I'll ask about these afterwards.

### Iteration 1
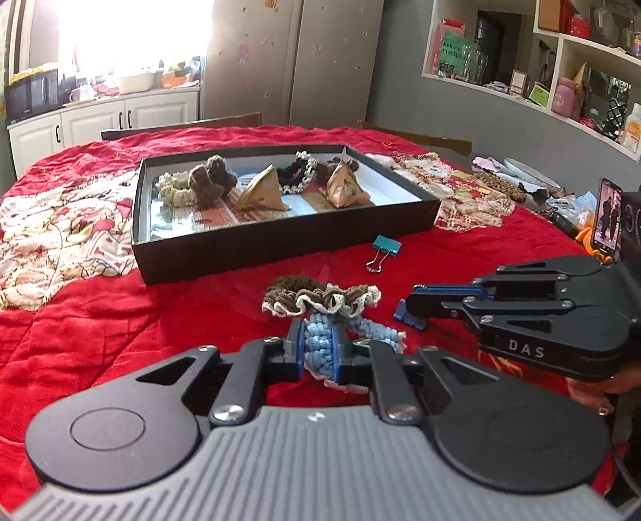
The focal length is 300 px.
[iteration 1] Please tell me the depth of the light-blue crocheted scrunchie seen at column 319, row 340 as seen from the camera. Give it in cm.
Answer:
14.3 cm
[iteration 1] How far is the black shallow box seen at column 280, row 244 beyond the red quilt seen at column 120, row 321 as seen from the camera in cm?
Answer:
7.3 cm

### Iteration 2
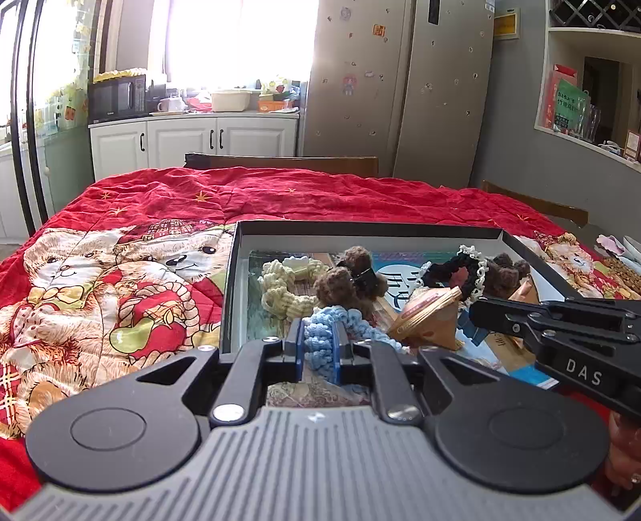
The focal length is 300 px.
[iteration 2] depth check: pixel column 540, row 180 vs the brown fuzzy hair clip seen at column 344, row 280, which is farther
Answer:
pixel column 540, row 180

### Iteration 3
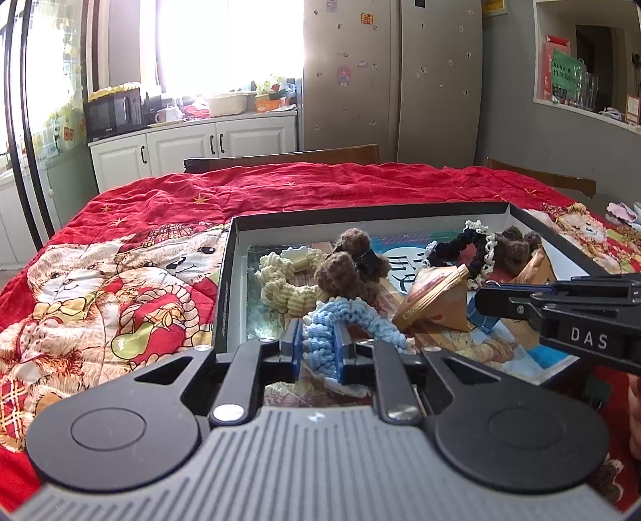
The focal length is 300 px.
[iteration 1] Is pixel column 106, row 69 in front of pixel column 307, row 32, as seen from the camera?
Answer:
no
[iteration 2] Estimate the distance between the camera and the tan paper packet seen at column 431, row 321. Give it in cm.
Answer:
18.4 cm
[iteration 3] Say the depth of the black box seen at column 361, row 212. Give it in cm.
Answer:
27.8 cm
